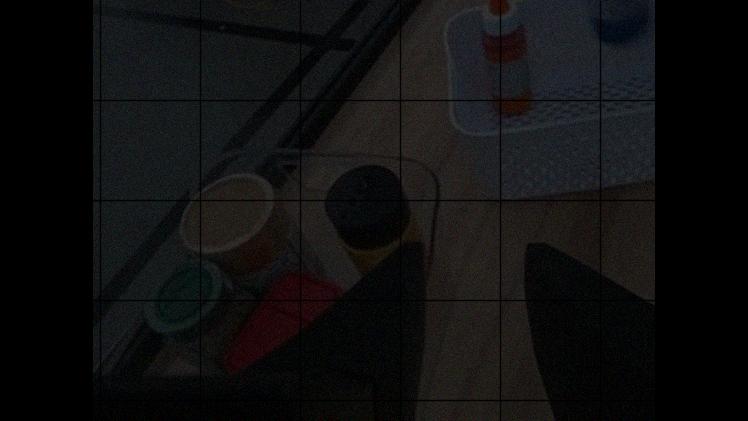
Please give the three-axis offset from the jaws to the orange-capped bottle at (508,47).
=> 0.051 m right; 0.001 m up; 0.341 m forward
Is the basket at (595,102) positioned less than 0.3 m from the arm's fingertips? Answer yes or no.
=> No
